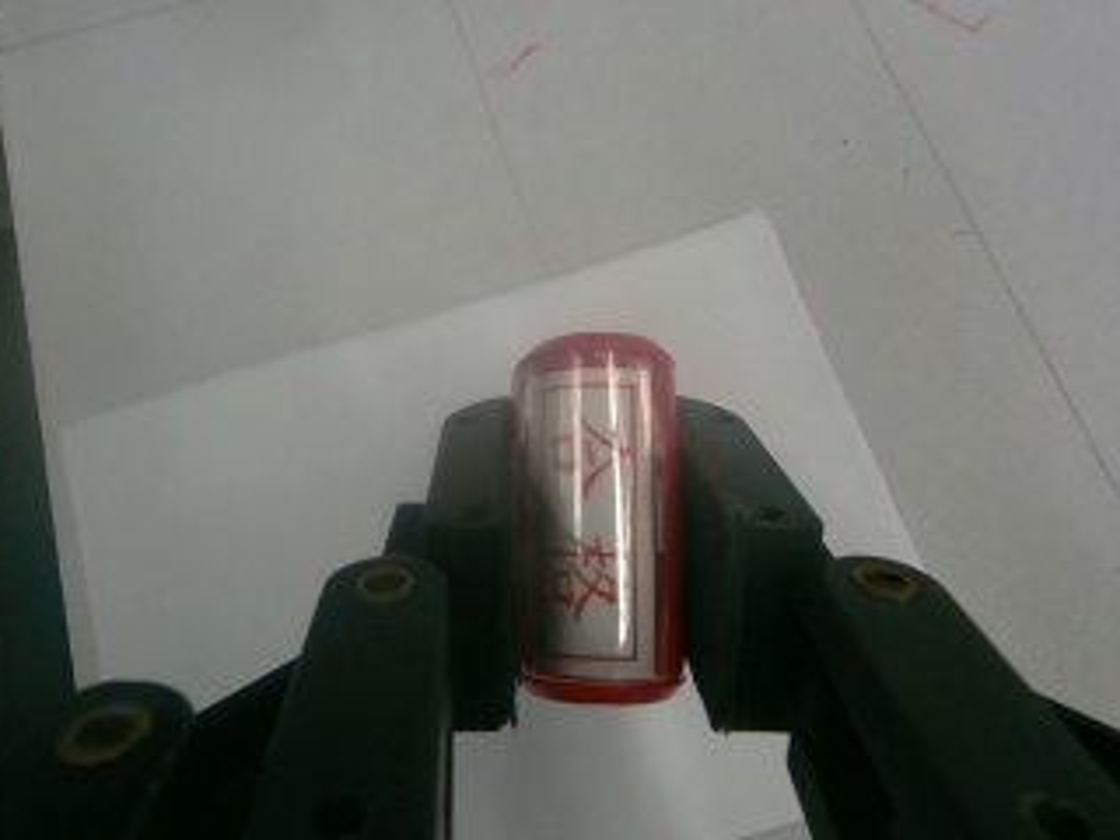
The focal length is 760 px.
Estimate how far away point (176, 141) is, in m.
0.169
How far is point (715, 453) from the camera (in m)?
0.088
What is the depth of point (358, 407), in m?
0.151
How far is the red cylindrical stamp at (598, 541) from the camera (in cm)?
8.9
